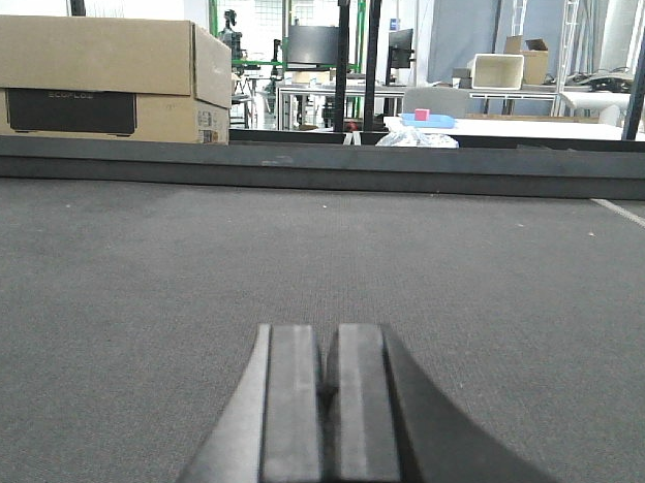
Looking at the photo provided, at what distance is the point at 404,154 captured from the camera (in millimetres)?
886

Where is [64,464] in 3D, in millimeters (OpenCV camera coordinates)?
(-150, 130, 305)

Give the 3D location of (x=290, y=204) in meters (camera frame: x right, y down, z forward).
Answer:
(-0.051, -0.059, 0.827)

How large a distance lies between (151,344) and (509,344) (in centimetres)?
30.2

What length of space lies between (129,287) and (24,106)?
1.966 ft

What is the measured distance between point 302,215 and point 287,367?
0.689 m

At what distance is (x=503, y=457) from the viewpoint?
73 millimetres

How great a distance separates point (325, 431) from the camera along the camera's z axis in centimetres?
8.4

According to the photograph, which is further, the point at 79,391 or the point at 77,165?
the point at 77,165

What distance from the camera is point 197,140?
0.944 m

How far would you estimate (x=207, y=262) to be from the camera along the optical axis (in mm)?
599

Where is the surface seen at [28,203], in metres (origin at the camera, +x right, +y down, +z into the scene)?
(-0.455, -0.059, 0.799)

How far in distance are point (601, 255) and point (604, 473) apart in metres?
0.403

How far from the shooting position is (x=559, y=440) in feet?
1.098

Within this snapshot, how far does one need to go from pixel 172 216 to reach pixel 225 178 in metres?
0.188

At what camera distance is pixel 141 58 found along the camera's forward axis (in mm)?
895

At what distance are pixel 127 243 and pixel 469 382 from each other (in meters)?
0.455

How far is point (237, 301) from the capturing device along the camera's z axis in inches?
20.01

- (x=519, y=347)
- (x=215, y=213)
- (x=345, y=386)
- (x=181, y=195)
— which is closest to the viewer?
(x=345, y=386)

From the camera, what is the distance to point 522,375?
0.401 meters

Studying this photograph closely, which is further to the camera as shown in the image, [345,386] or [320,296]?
[320,296]

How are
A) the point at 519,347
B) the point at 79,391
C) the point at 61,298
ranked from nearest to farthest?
the point at 79,391, the point at 519,347, the point at 61,298

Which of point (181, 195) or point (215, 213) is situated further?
point (181, 195)
